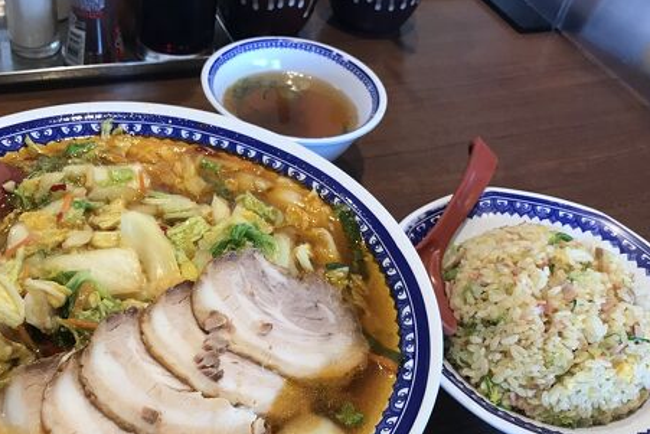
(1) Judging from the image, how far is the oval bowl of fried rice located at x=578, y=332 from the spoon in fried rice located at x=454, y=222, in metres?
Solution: About 0.087 m.
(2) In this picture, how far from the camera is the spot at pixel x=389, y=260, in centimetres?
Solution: I'd say 46.6 cm.
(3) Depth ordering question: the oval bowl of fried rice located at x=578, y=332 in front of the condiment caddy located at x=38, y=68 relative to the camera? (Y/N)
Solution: Y
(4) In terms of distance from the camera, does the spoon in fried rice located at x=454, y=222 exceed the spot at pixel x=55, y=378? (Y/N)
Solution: Y
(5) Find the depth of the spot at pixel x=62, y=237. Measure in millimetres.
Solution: Roughly 472 mm.
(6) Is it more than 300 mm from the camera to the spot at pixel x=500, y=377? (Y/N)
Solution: Y
